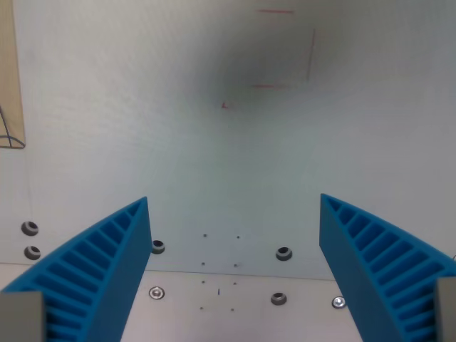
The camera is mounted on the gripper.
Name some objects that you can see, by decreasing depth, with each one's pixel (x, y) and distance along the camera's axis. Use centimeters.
1. metal screw: [338, 302]; 51.6 cm
2. black rubber grommet: [279, 298]; 51.3 cm
3. metal screw: [157, 293]; 50.7 cm
4. black rubber grommet: [283, 254]; 49.1 cm
5. black rubber grommet: [158, 247]; 48.6 cm
6. black rubber grommet: [30, 229]; 47.7 cm
7. brown wooden board: [12, 135]; 43.3 cm

